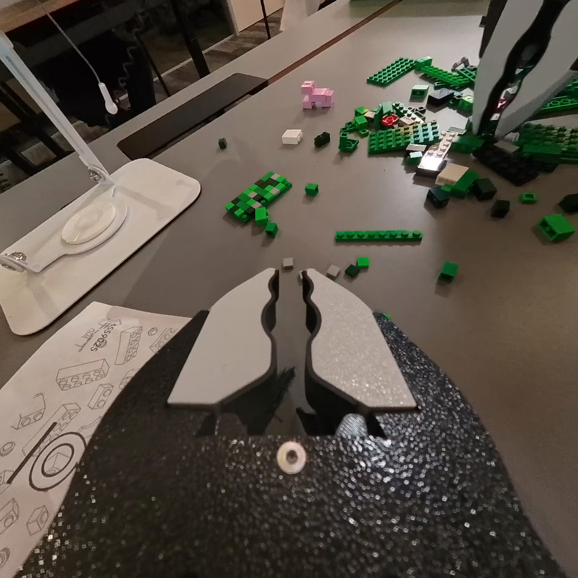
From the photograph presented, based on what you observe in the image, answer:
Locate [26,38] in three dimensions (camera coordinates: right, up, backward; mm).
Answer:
(-1063, 1013, -982)

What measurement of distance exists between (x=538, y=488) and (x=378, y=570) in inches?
4.95

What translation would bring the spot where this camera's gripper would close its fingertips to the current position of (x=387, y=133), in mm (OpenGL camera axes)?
(102, 152, -107)

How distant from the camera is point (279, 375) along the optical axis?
0.505 feet

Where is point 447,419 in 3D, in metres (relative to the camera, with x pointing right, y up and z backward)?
(0.039, -0.032, -0.060)

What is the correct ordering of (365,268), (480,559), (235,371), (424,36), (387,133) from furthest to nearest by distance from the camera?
(424,36) > (387,133) > (365,268) > (235,371) > (480,559)

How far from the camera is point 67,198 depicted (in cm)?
33.4

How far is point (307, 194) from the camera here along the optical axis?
9.30 inches

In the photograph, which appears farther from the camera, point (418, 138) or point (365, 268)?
point (418, 138)

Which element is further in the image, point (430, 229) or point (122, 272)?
point (122, 272)

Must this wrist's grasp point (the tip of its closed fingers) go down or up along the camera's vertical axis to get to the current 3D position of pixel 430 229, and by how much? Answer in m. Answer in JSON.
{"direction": "up", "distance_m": 0.036}

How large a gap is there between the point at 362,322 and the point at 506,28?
0.27 m

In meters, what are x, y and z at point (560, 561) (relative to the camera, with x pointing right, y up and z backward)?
(0.106, -0.107, -0.095)

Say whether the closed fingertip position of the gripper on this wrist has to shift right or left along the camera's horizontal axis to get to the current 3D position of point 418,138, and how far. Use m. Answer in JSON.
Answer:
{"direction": "right", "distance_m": 0.122}

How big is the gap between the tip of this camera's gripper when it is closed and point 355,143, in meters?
0.19

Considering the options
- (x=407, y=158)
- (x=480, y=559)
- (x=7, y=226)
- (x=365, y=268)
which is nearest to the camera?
(x=480, y=559)

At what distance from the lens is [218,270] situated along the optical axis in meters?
0.21

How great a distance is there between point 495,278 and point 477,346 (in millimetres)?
50

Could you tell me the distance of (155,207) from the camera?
273 millimetres

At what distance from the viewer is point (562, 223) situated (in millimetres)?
158

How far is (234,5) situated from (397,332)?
4590 millimetres

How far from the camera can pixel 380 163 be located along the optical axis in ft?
0.78

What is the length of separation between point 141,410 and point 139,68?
5.903 ft

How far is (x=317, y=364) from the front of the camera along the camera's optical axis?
0.07m

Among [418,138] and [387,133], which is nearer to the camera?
[418,138]

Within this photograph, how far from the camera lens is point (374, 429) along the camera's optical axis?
61 millimetres

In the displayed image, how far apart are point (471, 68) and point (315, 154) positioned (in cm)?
21.5
